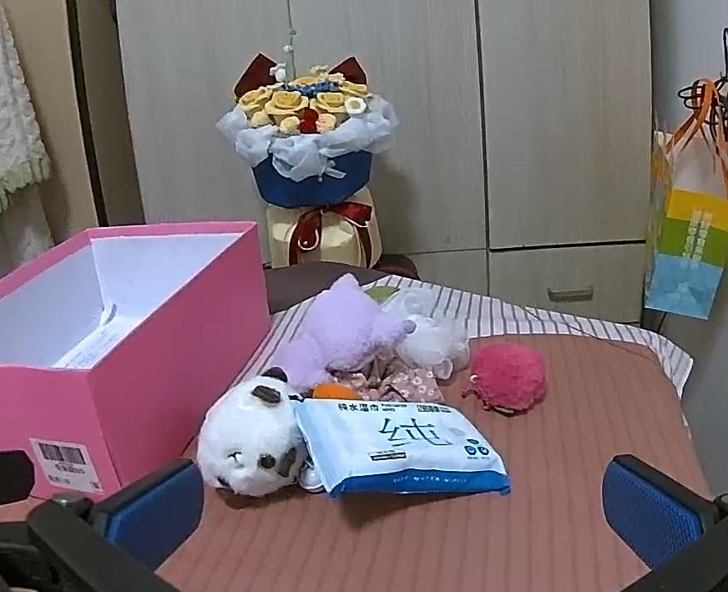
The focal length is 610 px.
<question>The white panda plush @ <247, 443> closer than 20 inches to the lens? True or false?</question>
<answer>true</answer>
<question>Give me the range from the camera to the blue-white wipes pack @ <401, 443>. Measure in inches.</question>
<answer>14.2 inches</answer>
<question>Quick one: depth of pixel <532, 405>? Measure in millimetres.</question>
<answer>459 millimetres</answer>
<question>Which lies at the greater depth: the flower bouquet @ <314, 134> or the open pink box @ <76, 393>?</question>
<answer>the flower bouquet</answer>
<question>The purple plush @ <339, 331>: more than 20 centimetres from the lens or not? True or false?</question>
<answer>true</answer>
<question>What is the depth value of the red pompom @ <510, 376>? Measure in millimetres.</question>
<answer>441 millimetres</answer>
